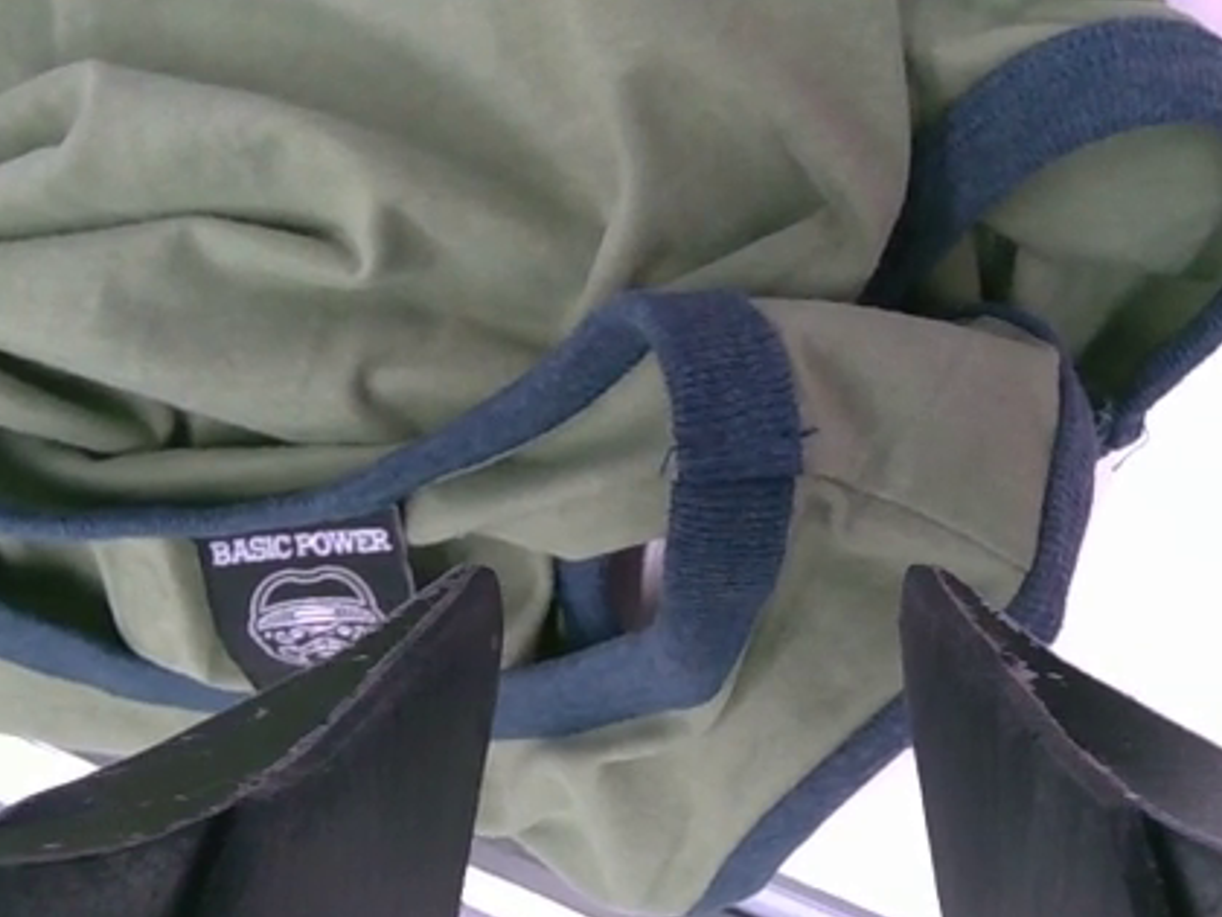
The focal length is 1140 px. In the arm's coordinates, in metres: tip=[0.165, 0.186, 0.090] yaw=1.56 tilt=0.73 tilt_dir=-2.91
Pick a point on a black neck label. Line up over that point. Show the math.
Black neck label: at (298, 595)
Spot straight below the gripper: (708, 574)
Error right in the picture ≈ -0.083 m
Error up in the picture ≈ -0.019 m
Picture right, in the arm's axes = (cos(yaw), sin(yaw)) = (cos(1.56), sin(1.56)) = (0.011, 1.000)
Picture up, in the arm's axes = (-sin(yaw), cos(yaw)) = (-1.000, 0.011)
Move = error right · picture right + error up · picture up = -0.083 · (0.011, 1.000) + (-0.019) · (-1.000, 0.011) = (0.018, -0.083) m
Target = tip + move = (0.165, 0.186) + (0.018, -0.083) = (0.183, 0.103) m
Distance to move = √(0.018² + (-0.083)²) = 0.085 m
Lined up before the move (within 0.02 m)? 0.085 ≥ 0.02, so no
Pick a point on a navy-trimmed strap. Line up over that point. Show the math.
Navy-trimmed strap: at (1107, 80)
Spot straight below the gripper: (708, 574)
Error right in the picture ≈ 0.051 m
Error up in the picture ≈ 0.068 m
Picture right, in the arm's axes = (cos(yaw), sin(yaw)) = (cos(1.56), sin(1.56)) = (0.011, 1.000)
Picture up, in the arm's axes = (-sin(yaw), cos(yaw)) = (-1.000, 0.011)
Move = error right · picture right + error up · picture up = 0.051 · (0.011, 1.000) + 0.068 · (-1.000, 0.011) = (-0.067, 0.052) m
Target = tip + move = (0.165, 0.186) + (-0.067, 0.052) = (0.098, 0.238) m
Distance to move = √((-0.067)² + 0.052²) = 0.085 m
Lined up before the move (within 0.02 m)? 0.085 ≥ 0.02, so no
